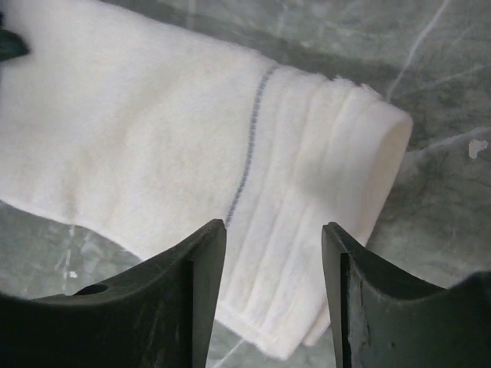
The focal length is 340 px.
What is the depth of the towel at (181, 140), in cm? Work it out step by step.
Real size ≈ 15.2 cm
Opposite edges: (139, 256), (218, 41)
Size in the image = sqrt((218 - 139)^2 + (256 - 41)^2) = 229 px
Depth = focal length * real size / size in the image = 340 * 15.2 / 229 = 22.6 cm
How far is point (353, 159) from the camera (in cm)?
16.5
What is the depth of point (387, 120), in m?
0.154
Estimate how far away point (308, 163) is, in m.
0.180
